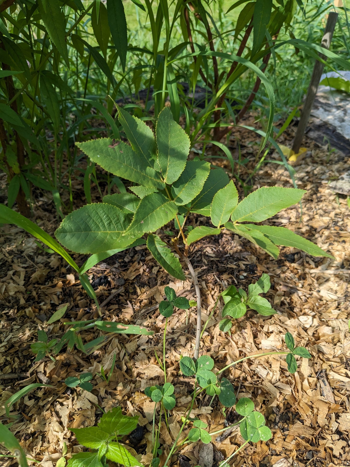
Comparing how far the wooden stake and the lance-shaped leaf near <288, 239> are from the camera, the nearer is the lance-shaped leaf.
Physically, the lance-shaped leaf near <288, 239> is about 0.09 metres in length.
A string stretched from the wooden stake near <314, 83> to the lance-shaped leaf near <288, 239> would measure 0.71 metres.
